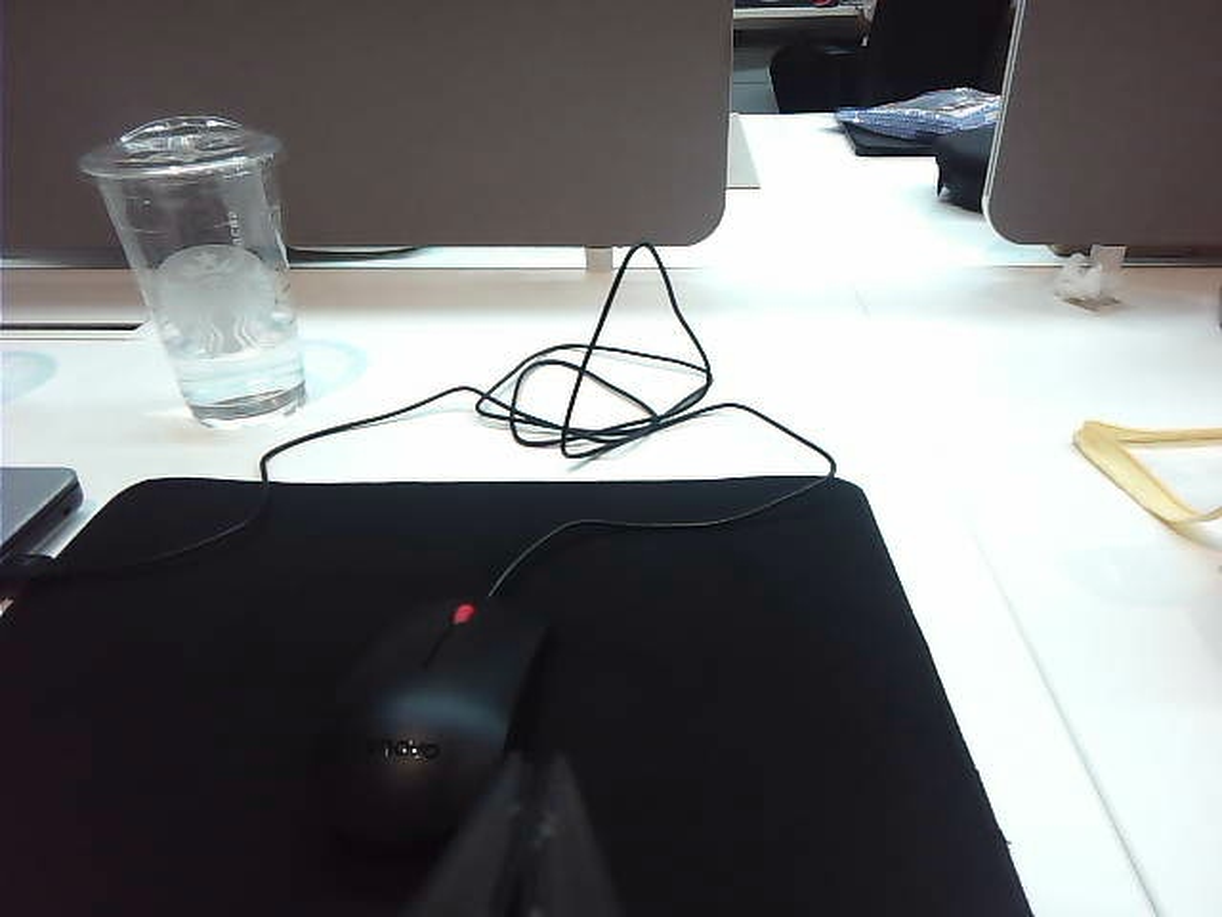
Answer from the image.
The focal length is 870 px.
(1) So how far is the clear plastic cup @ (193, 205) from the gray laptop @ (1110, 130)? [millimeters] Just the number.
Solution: 615
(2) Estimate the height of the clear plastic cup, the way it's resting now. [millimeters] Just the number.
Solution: 150
